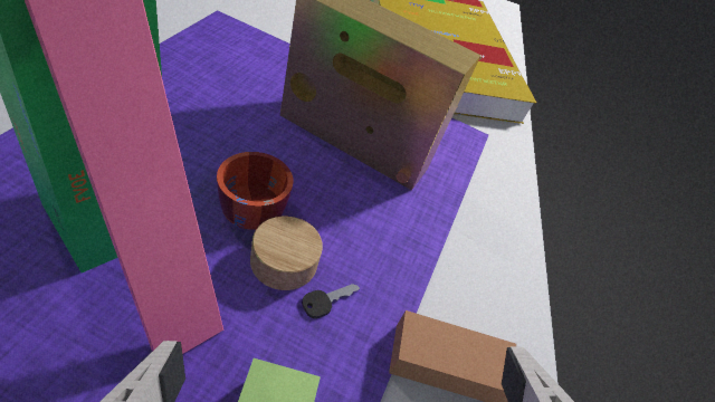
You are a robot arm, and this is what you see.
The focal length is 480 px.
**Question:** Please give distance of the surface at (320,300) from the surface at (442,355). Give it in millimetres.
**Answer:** 86

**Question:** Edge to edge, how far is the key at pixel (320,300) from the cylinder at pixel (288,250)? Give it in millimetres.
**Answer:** 7

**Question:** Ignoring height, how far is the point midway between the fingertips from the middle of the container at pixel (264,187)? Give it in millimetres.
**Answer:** 184

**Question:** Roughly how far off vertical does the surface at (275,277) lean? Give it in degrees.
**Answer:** 0

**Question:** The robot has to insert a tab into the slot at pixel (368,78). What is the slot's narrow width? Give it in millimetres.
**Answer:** 18

